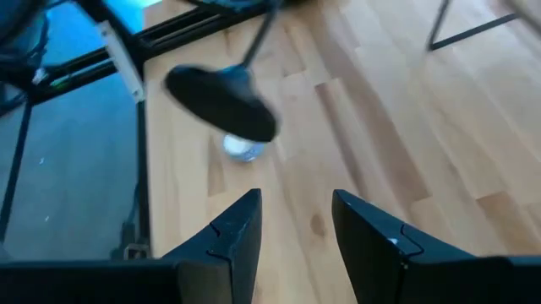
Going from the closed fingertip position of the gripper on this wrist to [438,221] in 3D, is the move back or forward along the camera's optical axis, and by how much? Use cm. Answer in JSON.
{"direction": "forward", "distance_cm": 23.6}

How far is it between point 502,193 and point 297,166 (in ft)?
0.877

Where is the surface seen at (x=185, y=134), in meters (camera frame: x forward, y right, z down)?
(0.503, -0.168, -0.034)

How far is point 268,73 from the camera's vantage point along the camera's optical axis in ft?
1.693

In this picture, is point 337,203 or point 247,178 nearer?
point 337,203

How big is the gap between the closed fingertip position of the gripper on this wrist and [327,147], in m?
0.323

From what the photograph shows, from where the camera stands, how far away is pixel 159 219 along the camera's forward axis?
44.0cm

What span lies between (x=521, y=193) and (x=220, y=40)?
1.893 feet

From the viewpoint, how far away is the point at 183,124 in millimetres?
515

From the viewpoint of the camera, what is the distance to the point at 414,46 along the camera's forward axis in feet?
1.514

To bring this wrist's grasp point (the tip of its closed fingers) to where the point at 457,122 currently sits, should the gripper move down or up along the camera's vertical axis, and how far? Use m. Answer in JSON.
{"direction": "up", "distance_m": 0.063}

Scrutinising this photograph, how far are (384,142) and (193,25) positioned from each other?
484 millimetres

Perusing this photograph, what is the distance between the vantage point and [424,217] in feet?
1.149

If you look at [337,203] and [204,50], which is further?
[204,50]

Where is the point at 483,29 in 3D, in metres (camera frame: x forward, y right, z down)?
(0.445, 0.340, -0.205)

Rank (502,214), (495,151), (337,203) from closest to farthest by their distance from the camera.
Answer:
(337,203) → (502,214) → (495,151)

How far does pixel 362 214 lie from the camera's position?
8.0cm

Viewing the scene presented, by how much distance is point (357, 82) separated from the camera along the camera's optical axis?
461 mm

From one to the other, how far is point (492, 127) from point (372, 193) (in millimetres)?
192

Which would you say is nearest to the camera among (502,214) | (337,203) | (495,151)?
(337,203)

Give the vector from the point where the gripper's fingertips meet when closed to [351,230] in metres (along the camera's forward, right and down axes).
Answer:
(-0.023, 0.013, 0.006)

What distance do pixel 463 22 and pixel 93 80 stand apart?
764mm

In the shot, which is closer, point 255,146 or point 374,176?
point 374,176

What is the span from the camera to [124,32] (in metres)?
0.549

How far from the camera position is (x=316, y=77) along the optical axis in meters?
0.485

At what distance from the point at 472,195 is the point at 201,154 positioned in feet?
1.330

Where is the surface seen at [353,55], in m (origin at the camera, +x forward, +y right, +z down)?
(0.485, 0.137, -0.175)
